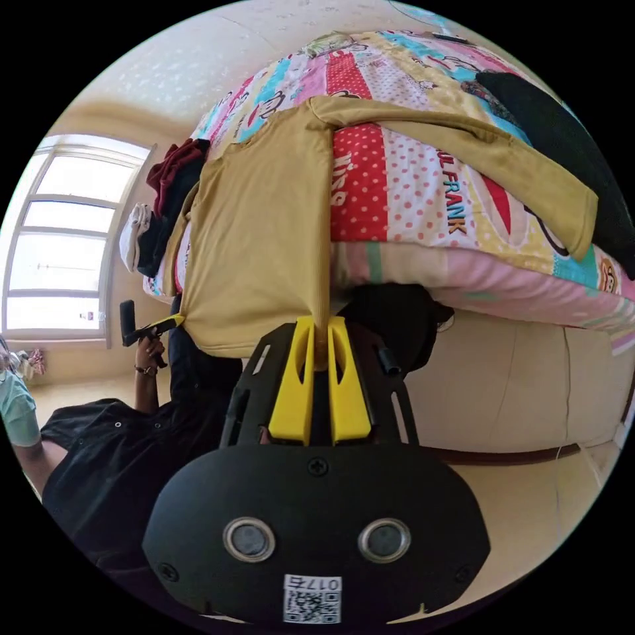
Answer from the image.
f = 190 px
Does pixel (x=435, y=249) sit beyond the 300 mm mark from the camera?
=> no
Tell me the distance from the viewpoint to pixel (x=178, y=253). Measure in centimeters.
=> roughly 45.8 cm
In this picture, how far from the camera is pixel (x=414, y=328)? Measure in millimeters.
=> roughly 201 mm
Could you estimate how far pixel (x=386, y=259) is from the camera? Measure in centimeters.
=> roughly 19.6 cm
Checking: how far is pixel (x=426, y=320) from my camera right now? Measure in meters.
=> roughly 0.199 m
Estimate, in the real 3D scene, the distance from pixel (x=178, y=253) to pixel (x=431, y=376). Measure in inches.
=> roughly 40.5 in
